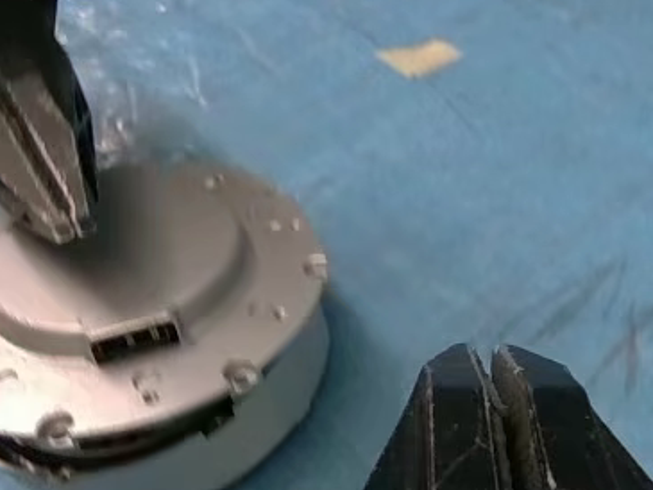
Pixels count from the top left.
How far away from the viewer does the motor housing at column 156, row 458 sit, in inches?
Somewhere near 5.9in.
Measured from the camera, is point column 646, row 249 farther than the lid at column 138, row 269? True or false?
True
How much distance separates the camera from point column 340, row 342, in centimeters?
The depth is 20.0cm.
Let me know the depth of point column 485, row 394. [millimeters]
That's 79mm.
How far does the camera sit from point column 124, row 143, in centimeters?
Roughly 28.5cm.
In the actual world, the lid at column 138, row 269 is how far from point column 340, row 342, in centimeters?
It's about 6.8cm.
